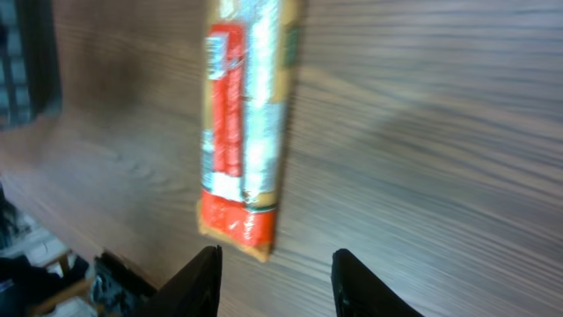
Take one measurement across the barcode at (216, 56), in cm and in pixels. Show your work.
Real size ≈ 3.5 cm
Edges: (216, 33), (216, 79)
Size in the image = 79 - 33 = 46 px
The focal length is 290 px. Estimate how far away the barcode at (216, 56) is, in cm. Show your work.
Depth = focal length * real size / size in the image = 290 * 3.5 / 46 = 22.1 cm
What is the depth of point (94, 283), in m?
0.481
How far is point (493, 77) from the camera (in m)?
0.177
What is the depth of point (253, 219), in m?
0.269
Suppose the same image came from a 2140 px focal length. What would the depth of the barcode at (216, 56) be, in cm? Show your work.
Depth = focal length * real size / size in the image = 2140 * 3.5 / 46 = 162.8 cm
